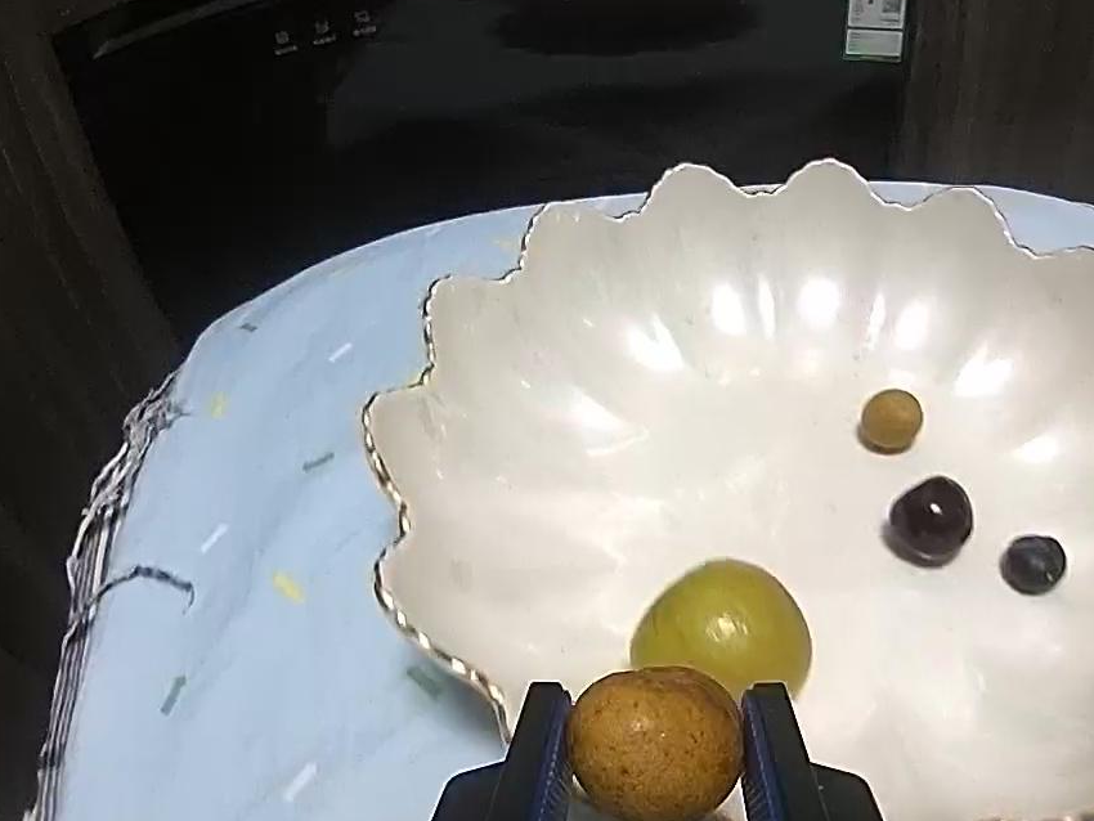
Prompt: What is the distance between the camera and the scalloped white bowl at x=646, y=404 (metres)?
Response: 0.300 metres

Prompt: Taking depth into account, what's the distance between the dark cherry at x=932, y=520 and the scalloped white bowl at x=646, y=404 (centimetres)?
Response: 11.6 centimetres

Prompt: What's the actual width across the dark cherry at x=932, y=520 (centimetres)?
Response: 2.9 centimetres

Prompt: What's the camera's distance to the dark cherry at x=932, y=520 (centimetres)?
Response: 24.3 centimetres

